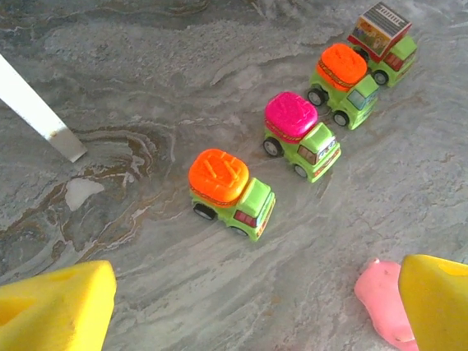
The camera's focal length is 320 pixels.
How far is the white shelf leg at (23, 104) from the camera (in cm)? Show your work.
Physical size ≈ 1.2 cm
Edge pixels: (15, 112), (35, 93)
Size in the image = √((35 - 15)² + (112 - 93)²) = 28 px
Distance = focal length × physical size / size in the image = 320 × 1.2 / 28 = 13.7 cm
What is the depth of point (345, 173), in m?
0.211
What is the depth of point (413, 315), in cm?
8.6
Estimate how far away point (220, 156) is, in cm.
16.9
